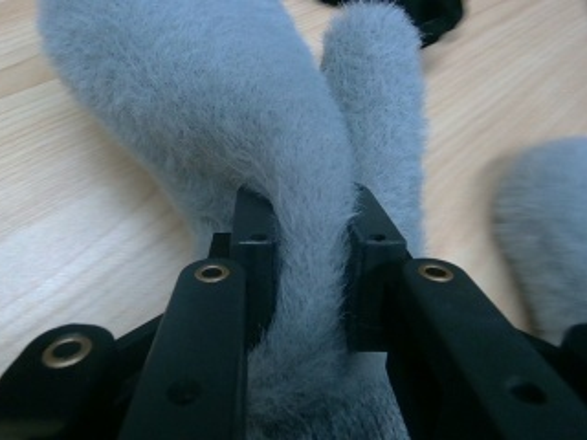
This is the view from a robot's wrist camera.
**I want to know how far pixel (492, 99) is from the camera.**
208 millimeters

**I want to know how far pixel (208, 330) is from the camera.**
61 millimeters

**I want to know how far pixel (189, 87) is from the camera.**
98 millimeters

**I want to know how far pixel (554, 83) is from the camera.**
225 millimeters

